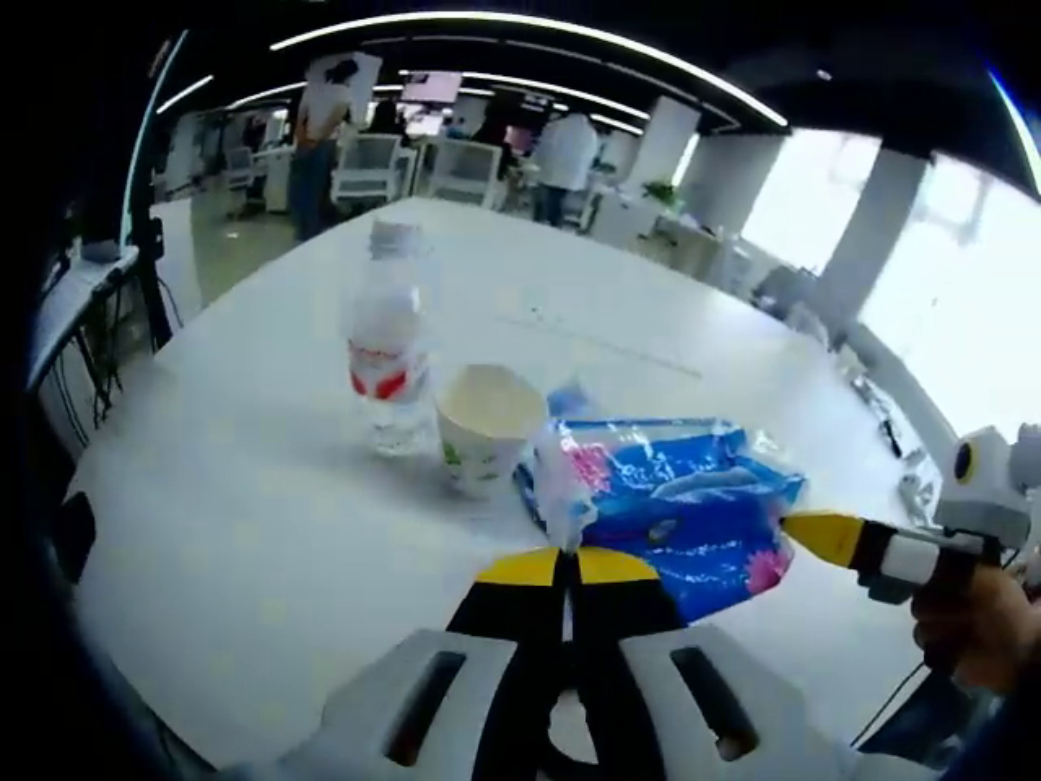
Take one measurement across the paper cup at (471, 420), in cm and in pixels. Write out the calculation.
True span ≈ 5.9 cm
Endpoints: (441, 399), (519, 455)
Span in the image = √((519 - 441)² + (455 - 399)²) = 96 px
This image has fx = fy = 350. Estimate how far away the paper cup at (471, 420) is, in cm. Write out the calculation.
Distance from the camera = focal length · true span / span in the image = 350 · 5.9 / 96 = 21.5 cm
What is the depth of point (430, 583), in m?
0.19
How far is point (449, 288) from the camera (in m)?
0.47
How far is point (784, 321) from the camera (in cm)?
170.0
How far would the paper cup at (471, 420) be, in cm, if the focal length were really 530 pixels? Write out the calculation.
Distance from the camera = focal length · true span / span in the image = 530 · 5.9 / 96 = 32.6 cm
